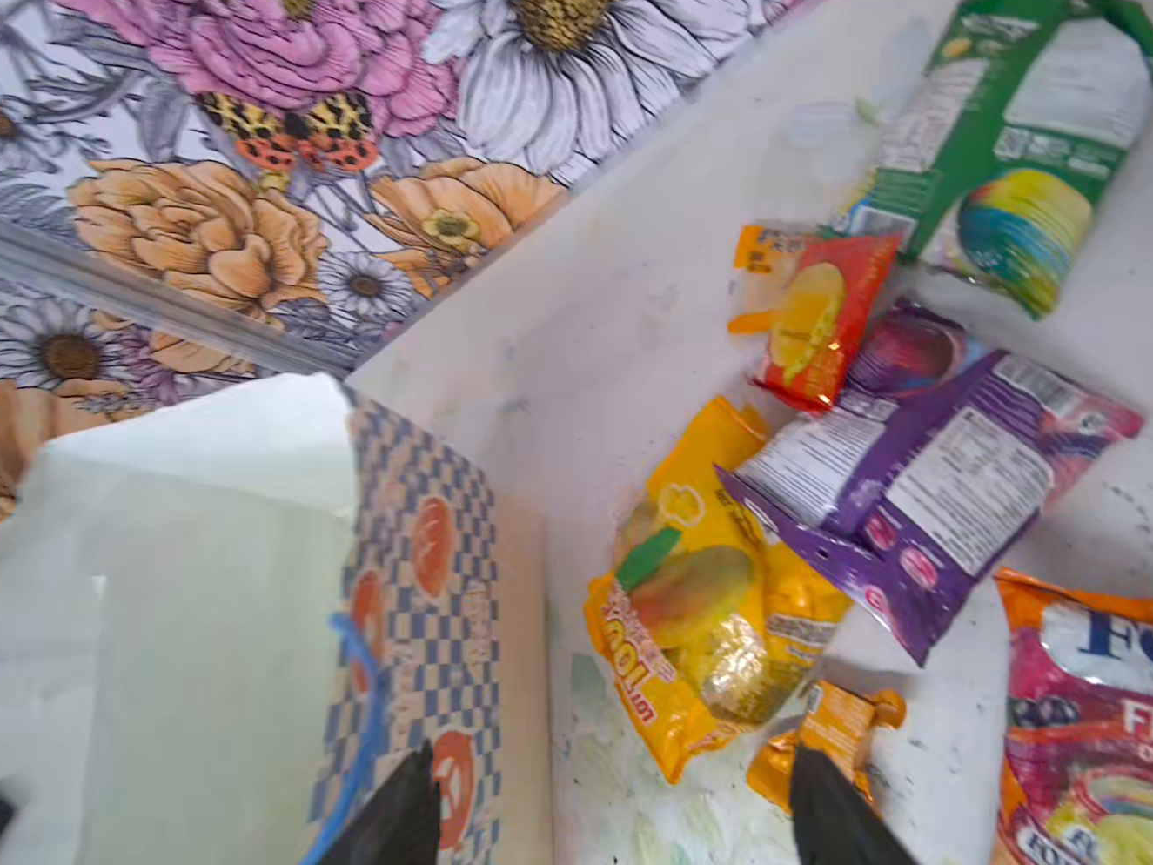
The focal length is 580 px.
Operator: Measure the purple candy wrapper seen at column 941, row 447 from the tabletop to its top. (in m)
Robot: 0.061
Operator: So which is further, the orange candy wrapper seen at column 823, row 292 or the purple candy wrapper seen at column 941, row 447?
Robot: orange candy wrapper
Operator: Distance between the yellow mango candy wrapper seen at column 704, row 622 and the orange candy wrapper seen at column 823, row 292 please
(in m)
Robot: 0.189
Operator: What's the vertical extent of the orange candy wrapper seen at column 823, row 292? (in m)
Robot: 0.054
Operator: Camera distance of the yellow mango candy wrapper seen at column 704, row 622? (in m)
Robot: 0.325
